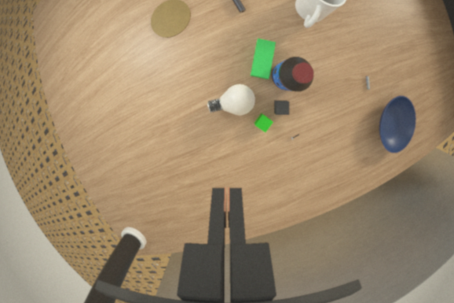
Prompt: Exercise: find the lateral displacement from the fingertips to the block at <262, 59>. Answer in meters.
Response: right 0.063 meters

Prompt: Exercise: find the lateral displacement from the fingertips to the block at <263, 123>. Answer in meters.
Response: right 0.068 meters

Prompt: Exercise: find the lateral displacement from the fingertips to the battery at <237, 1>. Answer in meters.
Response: right 0.019 meters

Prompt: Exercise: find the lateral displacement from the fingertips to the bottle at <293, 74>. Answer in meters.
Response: right 0.095 meters

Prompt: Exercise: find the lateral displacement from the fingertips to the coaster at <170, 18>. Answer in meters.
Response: left 0.123 meters

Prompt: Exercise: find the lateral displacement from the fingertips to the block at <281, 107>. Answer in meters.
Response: right 0.102 meters

